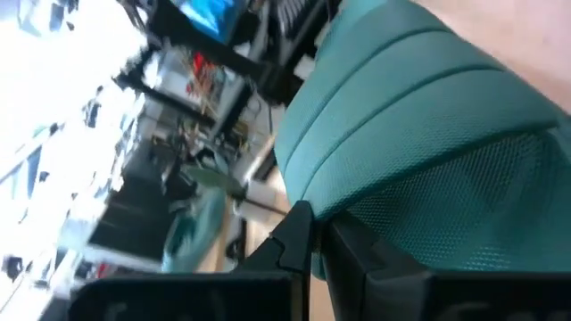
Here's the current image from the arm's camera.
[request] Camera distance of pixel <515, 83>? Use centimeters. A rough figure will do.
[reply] 9 cm
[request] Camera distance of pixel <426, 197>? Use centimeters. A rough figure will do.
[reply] 13 cm
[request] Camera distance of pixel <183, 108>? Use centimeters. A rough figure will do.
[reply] 102 cm
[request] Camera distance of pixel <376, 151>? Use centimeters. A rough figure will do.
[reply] 9 cm
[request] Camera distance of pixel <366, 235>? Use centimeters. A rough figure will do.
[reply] 8 cm
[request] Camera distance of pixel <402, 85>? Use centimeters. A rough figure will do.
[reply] 10 cm
